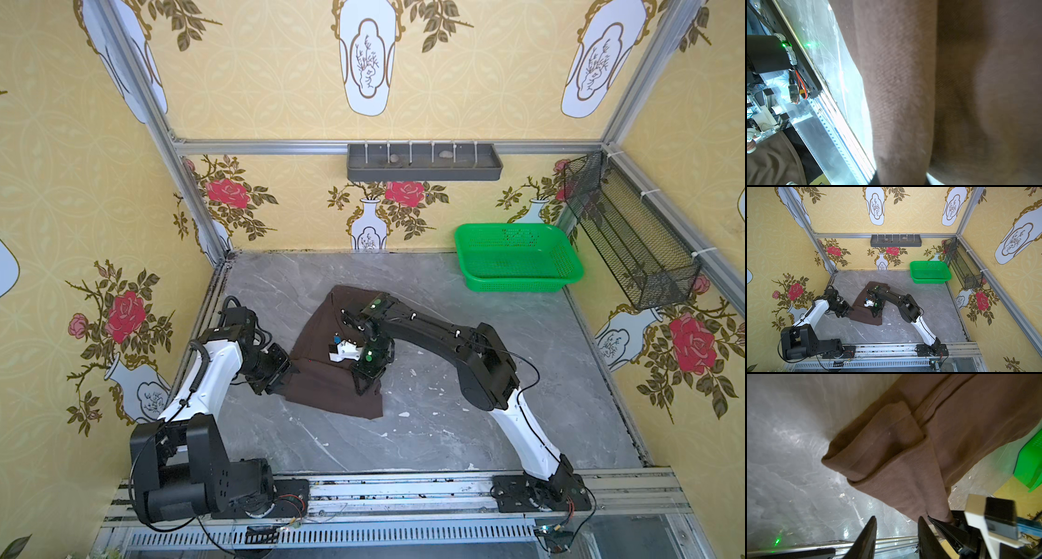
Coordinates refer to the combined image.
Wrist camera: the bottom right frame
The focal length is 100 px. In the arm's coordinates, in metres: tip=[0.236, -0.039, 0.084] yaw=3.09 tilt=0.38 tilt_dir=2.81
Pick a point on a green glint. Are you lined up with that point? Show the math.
Green glint: pixel (777, 541)
Where the gripper would land: (876, 471)
Gap right in the image ≈ -0.160 m
Gap up in the image ≈ -0.079 m
Image right, in the arm's axes = (cos(yaw), sin(yaw)) = (cos(3.09), sin(3.09)) = (-0.999, 0.052)
Image up, in the arm's axes = (-sin(yaw), cos(yaw)) = (-0.052, -0.999)
Move = gap right × image right + gap up × image up = -0.160 × (-0.999, 0.052) + (-0.079) × (-0.052, -0.999) = (0.164, 0.071) m
New position = tip + move = (0.236, -0.039) + (0.164, 0.071) = (0.400, 0.032) m
Length of the move = √(0.164² + 0.071²) = 0.179 m
Lined up (within 0.02 m)? 0.179 ≥ 0.02, so no
